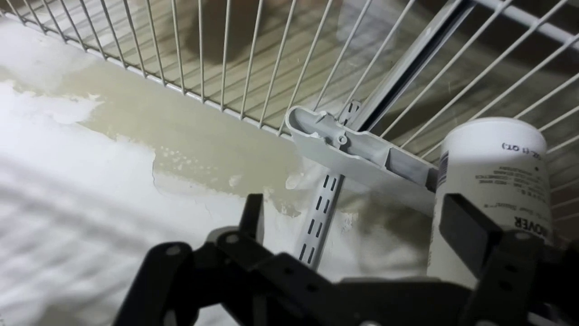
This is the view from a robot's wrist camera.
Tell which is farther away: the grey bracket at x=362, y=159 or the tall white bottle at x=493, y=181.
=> The grey bracket.
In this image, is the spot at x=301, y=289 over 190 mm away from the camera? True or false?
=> False.
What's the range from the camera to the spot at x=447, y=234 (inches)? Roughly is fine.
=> Approximately 6 in.
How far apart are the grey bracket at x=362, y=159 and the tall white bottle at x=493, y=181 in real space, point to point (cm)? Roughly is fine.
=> Approximately 12 cm.
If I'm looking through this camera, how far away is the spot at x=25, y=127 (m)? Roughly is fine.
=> Approximately 0.37 m.
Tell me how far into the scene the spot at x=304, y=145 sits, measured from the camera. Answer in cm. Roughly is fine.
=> Approximately 36 cm.
